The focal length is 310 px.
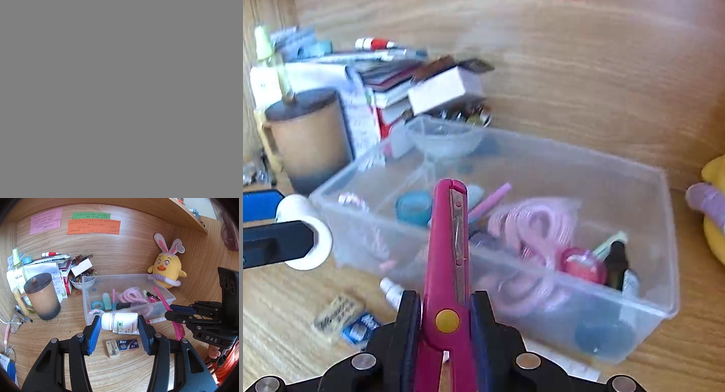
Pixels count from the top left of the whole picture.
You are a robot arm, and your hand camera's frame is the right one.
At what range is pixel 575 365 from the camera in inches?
6.88

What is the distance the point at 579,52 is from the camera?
33.1 centimetres

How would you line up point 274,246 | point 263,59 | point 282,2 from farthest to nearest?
point 282,2 > point 263,59 > point 274,246

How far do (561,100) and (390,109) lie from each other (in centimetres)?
21.0

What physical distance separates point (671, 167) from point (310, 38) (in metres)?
0.575

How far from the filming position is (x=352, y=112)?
1.178 feet

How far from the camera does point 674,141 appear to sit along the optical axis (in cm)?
33.5

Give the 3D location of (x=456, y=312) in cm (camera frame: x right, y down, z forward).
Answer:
(-1.0, 4.3, 11.1)

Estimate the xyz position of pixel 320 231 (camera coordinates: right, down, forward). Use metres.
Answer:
(-0.079, 0.016, 0.137)

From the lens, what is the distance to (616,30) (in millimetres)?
298

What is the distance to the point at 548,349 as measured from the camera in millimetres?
187

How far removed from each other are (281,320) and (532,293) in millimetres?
198

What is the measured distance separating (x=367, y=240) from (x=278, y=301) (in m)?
0.106

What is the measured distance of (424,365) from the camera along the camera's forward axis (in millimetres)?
100

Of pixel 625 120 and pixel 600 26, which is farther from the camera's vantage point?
pixel 625 120

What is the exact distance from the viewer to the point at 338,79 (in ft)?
1.030

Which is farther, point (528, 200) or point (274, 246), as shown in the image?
point (528, 200)

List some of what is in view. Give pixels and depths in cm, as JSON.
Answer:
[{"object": "bin", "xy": [663, 242], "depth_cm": 19.4}, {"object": "bottle", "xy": [297, 210], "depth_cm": 13.0}]
